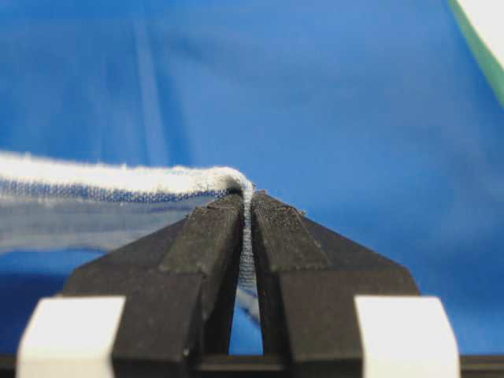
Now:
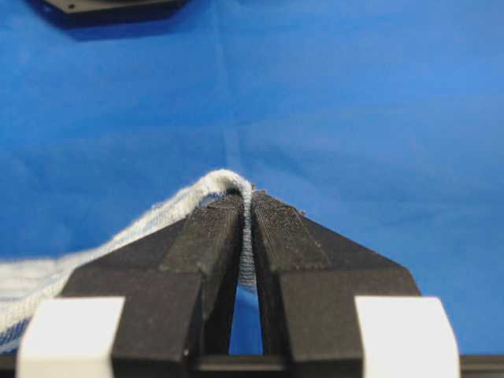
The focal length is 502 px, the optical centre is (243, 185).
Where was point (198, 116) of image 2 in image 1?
[114, 20]
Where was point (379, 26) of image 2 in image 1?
out of view
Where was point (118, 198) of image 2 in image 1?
[40, 87]
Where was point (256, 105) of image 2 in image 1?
[165, 12]
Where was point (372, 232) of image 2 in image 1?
[256, 116]
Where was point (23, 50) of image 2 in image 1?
out of view
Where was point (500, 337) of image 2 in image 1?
[348, 192]
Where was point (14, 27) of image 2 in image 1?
out of view
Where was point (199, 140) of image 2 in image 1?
[114, 40]
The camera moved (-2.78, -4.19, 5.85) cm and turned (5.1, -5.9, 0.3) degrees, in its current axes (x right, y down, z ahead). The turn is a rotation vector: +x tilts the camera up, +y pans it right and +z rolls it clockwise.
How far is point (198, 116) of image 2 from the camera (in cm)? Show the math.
Same point in image 1: (114, 20)
Lens distortion: small
With the camera's turn undone = (114, 20) rotated by (-5.1, 5.9, -0.3) degrees = (170, 72)
Shift in y = 72 - 116 = -44 px
Pixels from centre = 72 - 185 = -113 px
Depth = (focal length * move down - pixels from centre * move ahead) / shift = (502 * (-4.19) - (-113) * 5.85) / (-44) = (-2103.38 - (-661.05)) / (-44) = -1442.33 / (-44) = 32.8 cm
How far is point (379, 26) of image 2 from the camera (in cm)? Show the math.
Same point in image 1: out of view, so can't triangulate
Depth ~ 35.2 cm
